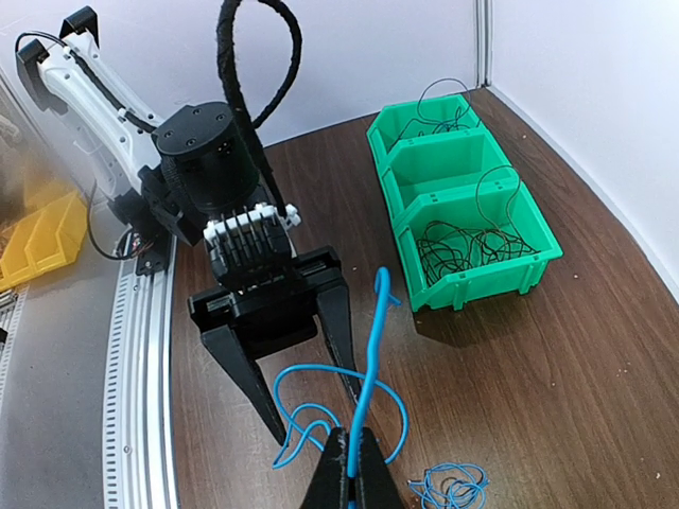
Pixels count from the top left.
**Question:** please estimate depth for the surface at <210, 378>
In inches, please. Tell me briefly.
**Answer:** From the lens, the surface at <210, 378> is about 16.9 inches away.

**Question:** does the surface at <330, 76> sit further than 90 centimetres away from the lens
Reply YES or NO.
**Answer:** NO

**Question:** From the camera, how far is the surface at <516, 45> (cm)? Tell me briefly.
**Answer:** The range from the camera to the surface at <516, 45> is 59.2 centimetres.

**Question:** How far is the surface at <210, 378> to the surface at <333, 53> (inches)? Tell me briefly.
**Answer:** Going straight from the surface at <210, 378> to the surface at <333, 53> covers 24.7 inches.

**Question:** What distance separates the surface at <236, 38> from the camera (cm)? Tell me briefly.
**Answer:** Seen from the camera, the surface at <236, 38> lies at a depth of 58.3 centimetres.

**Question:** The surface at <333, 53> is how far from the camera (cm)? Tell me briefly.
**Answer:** The estimated depth of the surface at <333, 53> from the camera is 65.2 centimetres.

